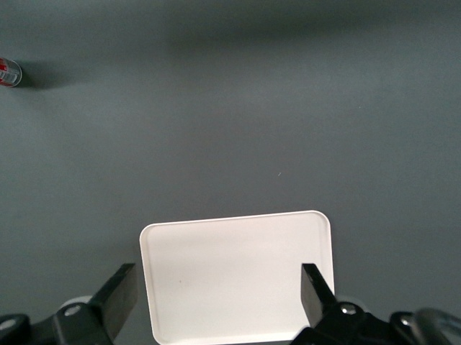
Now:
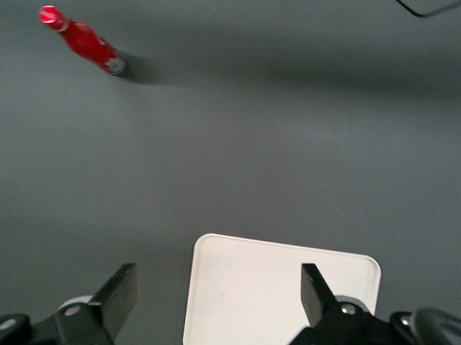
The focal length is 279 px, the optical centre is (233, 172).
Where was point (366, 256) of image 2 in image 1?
[311, 210]
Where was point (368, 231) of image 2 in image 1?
[309, 185]
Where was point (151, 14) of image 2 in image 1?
[33, 12]
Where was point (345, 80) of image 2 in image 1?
[249, 34]
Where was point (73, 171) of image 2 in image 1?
[3, 194]
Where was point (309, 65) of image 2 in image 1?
[208, 28]
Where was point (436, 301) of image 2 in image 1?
[392, 238]
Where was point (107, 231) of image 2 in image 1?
[53, 245]
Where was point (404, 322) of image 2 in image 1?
on the gripper
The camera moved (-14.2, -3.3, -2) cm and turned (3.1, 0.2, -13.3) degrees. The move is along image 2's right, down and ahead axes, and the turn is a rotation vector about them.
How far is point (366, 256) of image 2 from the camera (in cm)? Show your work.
In image 1: (311, 210)
Lens distortion: small
Without the rotation = (311, 210) rotated by (-3.1, -0.2, 13.3) degrees = (298, 242)
Shift in x = 298 - 366 = -68 px
Pixels from centre = 298 - 233 = 65 px
Depth = (focal length * move right - pixels from centre * move ahead) / shift = (279 * (-14.2) - 65 * (-2)) / (-68) = (-3961.8 - (-130)) / (-68) = -3831.8 / (-68) = 56.4 cm
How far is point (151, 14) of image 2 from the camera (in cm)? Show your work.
In image 1: (33, 12)
Lens distortion: small
Without the rotation = (33, 12) rotated by (-3.1, -0.2, 13.3) degrees = (77, -9)
Shift in x = 77 - 151 = -74 px
Pixels from centre = 77 - 233 = -156 px
Depth = (focal length * move right - pixels from centre * move ahead) / shift = (279 * (-14.2) - (-156) * (-2)) / (-74) = (-3961.8 - 312) / (-74) = -4273.8 / (-74) = 57.8 cm
